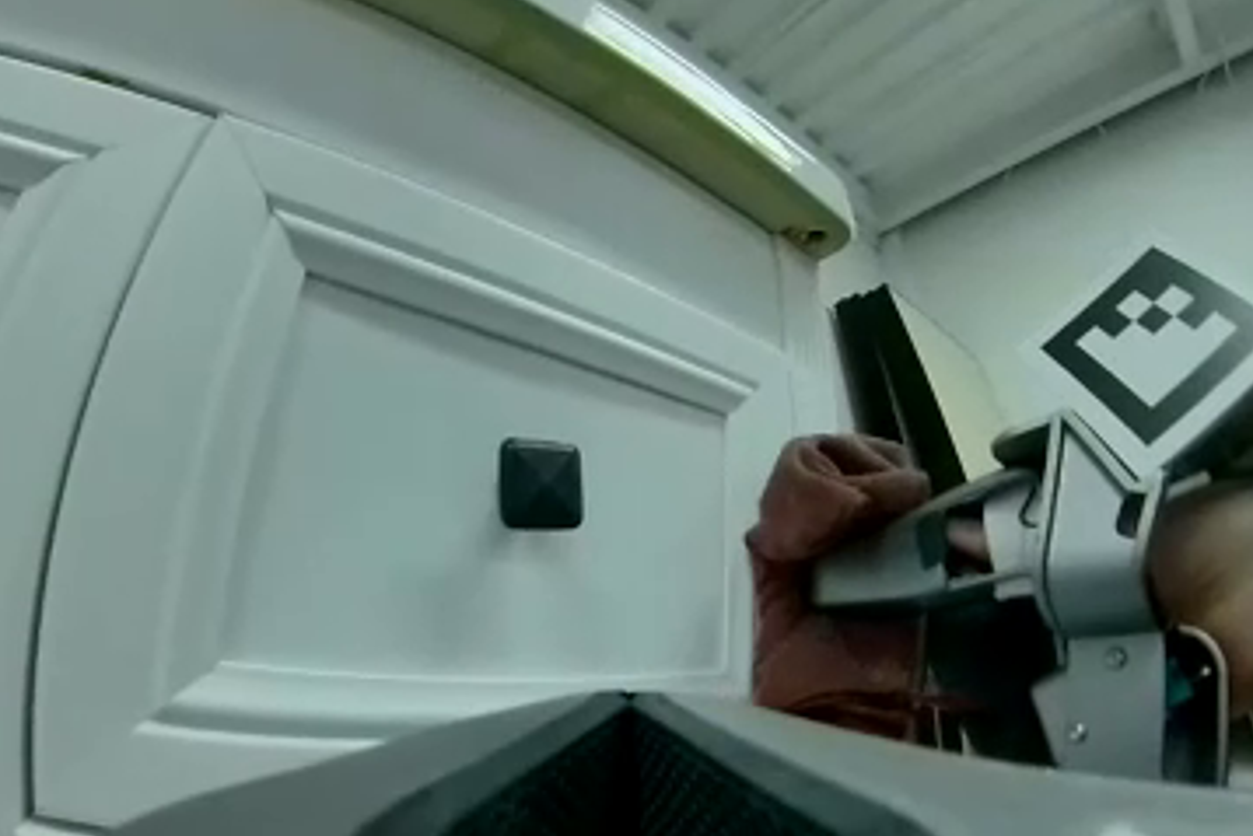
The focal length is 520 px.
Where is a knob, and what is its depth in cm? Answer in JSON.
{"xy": [537, 477], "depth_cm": 17.4}
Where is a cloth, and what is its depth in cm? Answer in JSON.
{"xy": [810, 655], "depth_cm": 19.1}
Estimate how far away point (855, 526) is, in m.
0.181
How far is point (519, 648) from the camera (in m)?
0.173
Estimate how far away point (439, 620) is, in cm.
16.1
